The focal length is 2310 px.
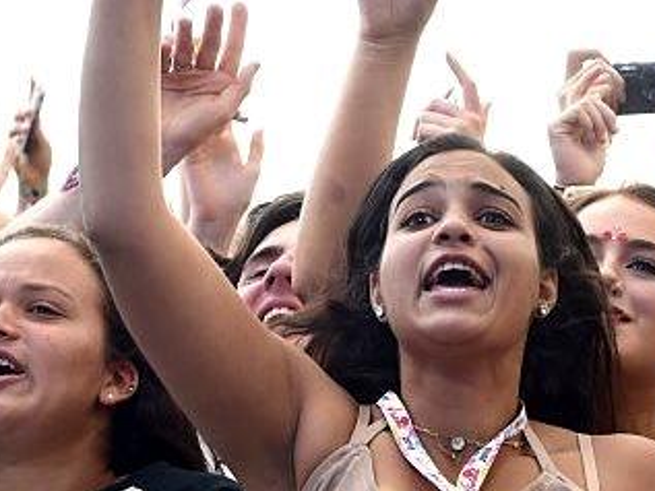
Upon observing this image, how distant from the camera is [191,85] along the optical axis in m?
4.46

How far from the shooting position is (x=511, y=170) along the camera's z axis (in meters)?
3.39

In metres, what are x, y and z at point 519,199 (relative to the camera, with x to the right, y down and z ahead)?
(0.28, -0.07, 3.34)

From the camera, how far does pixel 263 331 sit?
10.3 feet

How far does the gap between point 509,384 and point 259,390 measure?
0.37 m

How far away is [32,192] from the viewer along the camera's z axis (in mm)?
5926

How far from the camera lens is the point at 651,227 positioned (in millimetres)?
3931

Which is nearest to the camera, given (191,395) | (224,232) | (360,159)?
(191,395)

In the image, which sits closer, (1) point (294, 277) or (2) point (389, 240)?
(2) point (389, 240)

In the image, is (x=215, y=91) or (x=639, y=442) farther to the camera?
(x=215, y=91)

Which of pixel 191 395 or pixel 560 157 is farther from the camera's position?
pixel 560 157

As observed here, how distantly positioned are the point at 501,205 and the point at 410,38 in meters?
0.63

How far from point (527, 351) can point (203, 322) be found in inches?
24.4

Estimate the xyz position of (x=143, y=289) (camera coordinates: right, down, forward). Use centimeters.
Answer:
(-24, 6, 308)

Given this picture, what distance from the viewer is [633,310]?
3.82 metres

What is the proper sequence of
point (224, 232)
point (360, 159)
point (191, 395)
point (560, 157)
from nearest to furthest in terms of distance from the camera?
1. point (191, 395)
2. point (360, 159)
3. point (560, 157)
4. point (224, 232)

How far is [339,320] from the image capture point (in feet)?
11.3

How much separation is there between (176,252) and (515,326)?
490 mm

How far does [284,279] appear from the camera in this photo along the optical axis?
13.8ft

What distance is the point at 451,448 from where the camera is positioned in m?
3.14

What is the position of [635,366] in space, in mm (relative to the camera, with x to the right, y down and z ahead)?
(505, 198, 3799)

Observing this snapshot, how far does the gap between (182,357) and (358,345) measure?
42 cm

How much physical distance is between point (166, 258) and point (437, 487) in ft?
1.54
